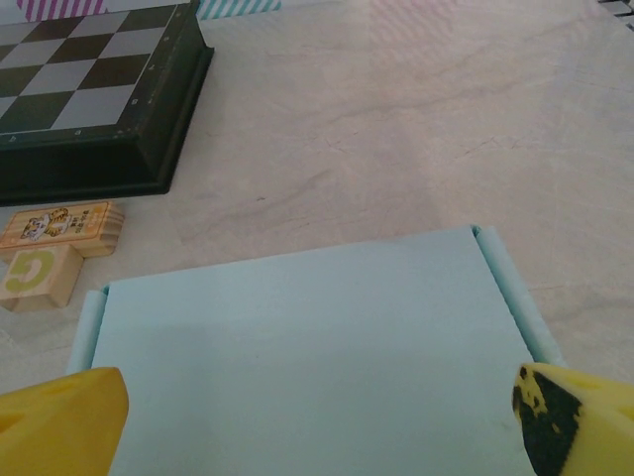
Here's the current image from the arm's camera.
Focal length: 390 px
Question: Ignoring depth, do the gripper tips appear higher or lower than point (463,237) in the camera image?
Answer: lower

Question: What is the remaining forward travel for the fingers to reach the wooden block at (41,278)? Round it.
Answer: 0.09 metres

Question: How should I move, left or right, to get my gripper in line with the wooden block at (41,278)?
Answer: left

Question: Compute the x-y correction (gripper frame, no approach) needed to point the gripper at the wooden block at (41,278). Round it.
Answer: left: 0.14 metres, down: 0.03 metres

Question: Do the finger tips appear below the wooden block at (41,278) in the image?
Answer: yes

